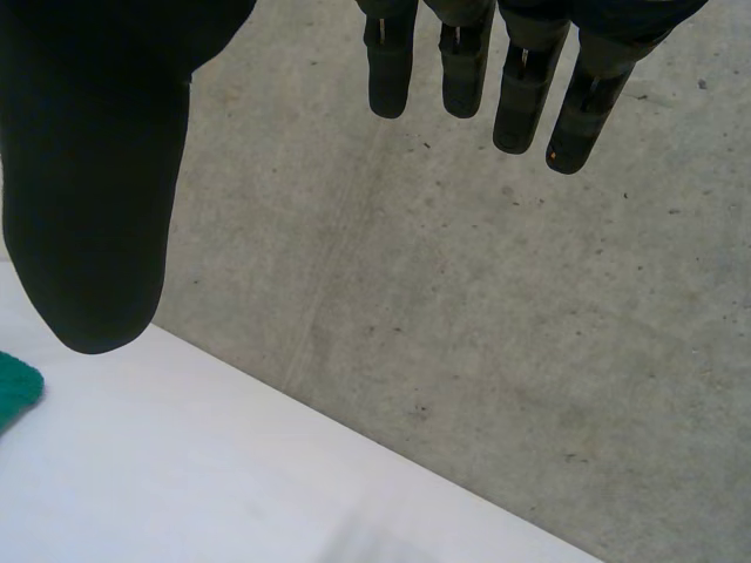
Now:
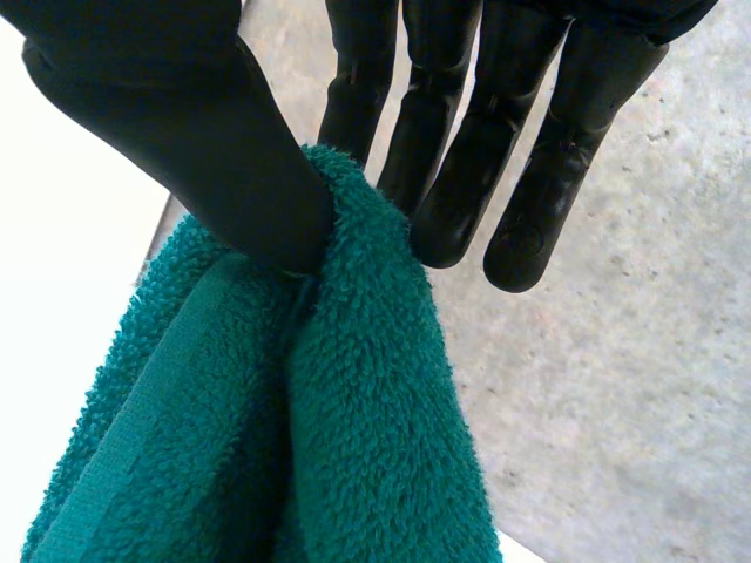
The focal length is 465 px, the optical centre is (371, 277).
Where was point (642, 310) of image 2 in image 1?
[532, 237]
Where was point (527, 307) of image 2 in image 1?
[426, 245]
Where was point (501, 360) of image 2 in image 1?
[406, 299]
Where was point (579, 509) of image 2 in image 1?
[485, 432]
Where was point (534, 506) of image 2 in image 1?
[445, 435]
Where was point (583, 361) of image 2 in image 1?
[482, 292]
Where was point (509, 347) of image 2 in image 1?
[412, 286]
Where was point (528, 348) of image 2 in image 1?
[430, 285]
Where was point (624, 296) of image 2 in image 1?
[515, 225]
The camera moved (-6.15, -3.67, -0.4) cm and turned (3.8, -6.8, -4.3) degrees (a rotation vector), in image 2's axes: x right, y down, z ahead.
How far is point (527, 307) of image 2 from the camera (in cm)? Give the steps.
Same point in image 1: (426, 245)
Lens distortion: small
Without the rotation = (426, 245) rotated by (-3.8, 6.8, 4.3) degrees = (484, 282)
Parallax in x = 484 - 527 = -43 px
Pixels from centre = 484 - 371 = 113 px
Depth = (focal length * move right - pixels from centre * move ahead) / parallax = (465 * (-6.15) - 113 * (-0.4)) / (-43) = (-2859.75 - (-45.2)) / (-43) = -2814.55 / (-43) = 65.5 cm
